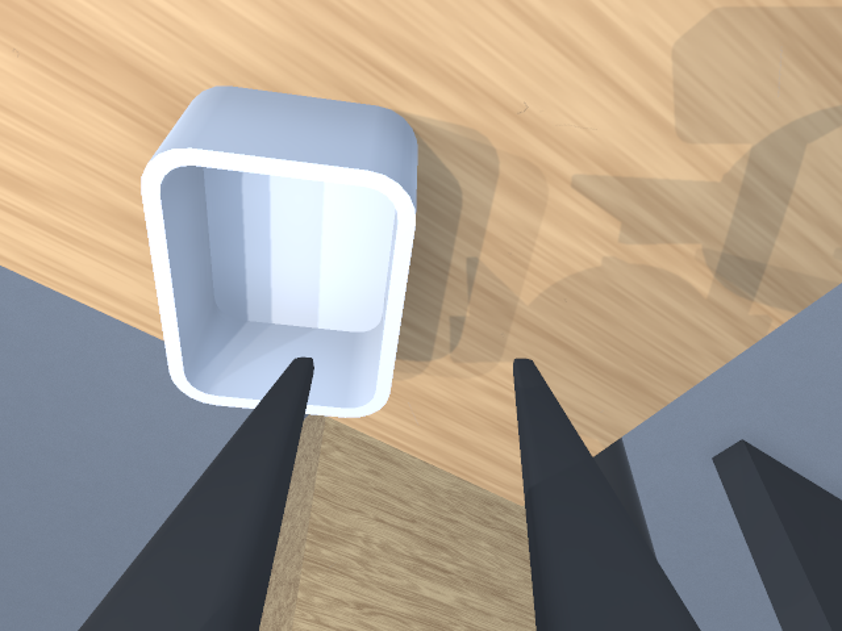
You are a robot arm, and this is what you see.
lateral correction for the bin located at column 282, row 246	Left.
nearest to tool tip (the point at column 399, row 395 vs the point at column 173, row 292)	The point at column 173, row 292.
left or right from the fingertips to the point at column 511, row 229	Right.
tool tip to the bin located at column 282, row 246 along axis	14.0cm.
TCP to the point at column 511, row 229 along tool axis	14.7cm.
